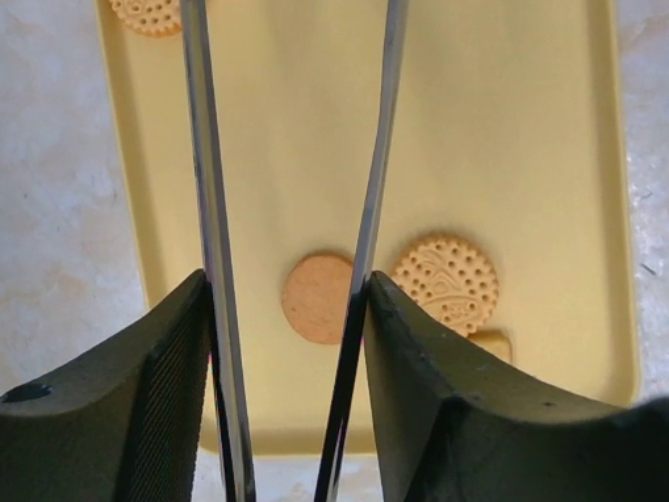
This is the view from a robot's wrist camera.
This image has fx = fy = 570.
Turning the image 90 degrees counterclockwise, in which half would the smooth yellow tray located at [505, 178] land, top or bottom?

Top.

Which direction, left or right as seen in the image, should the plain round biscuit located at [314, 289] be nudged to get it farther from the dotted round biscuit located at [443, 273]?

Left.

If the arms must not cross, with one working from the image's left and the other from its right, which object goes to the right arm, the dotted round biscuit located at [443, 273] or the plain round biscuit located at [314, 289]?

The dotted round biscuit.

